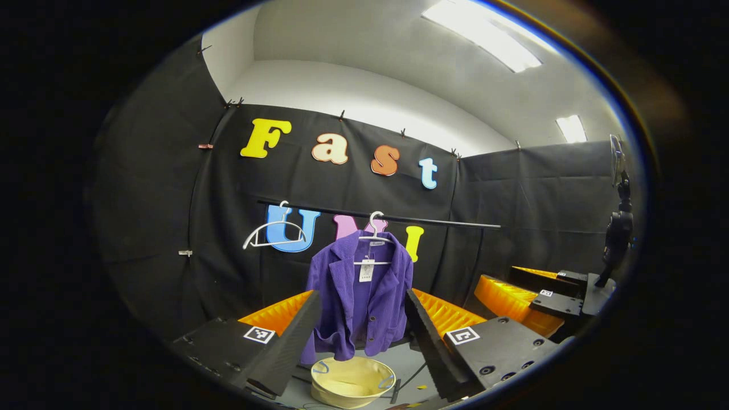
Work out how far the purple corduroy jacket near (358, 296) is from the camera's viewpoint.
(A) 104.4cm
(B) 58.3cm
B
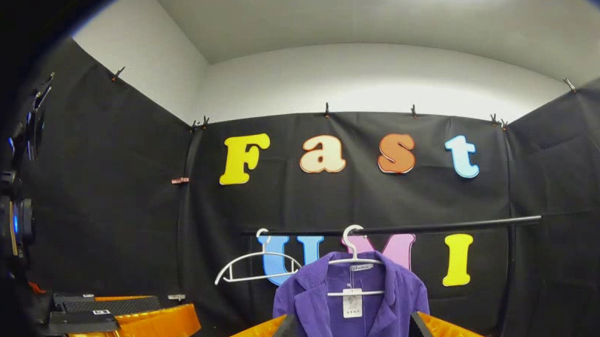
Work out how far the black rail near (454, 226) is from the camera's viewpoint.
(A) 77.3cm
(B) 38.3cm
B
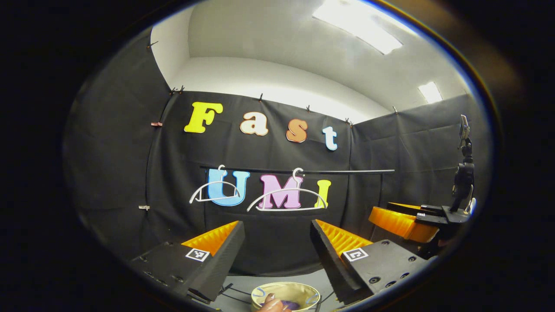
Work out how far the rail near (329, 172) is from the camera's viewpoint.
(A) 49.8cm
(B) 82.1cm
A
